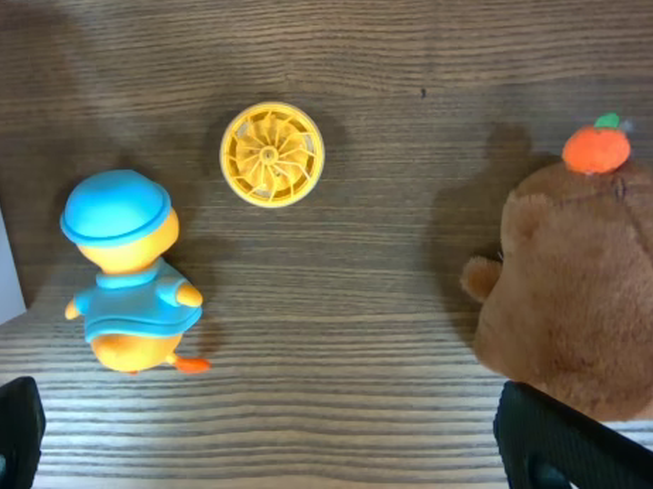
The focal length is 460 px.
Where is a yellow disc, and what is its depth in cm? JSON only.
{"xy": [272, 144], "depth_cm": 22.5}
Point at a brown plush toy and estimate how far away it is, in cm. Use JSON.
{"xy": [605, 321], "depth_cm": 17.2}
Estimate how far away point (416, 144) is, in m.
0.242
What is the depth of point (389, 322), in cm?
25.8
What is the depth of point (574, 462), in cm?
7.1
